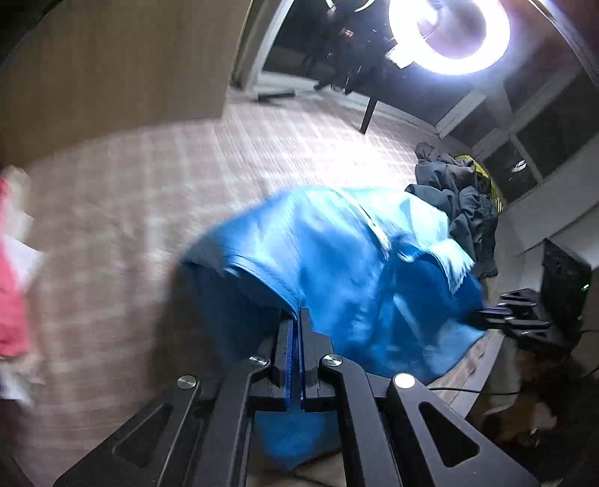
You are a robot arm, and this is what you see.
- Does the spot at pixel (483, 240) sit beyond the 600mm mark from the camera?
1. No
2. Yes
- 1.
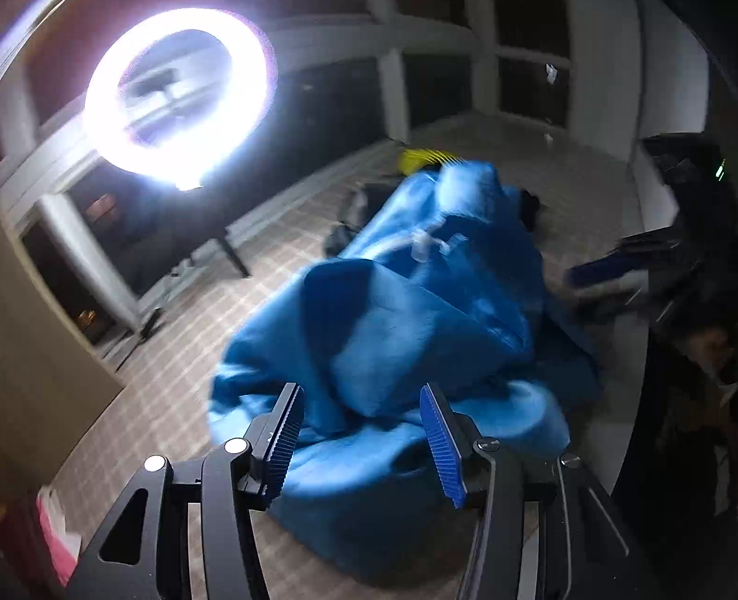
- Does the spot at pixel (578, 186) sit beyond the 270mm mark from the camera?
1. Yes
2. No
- 1.
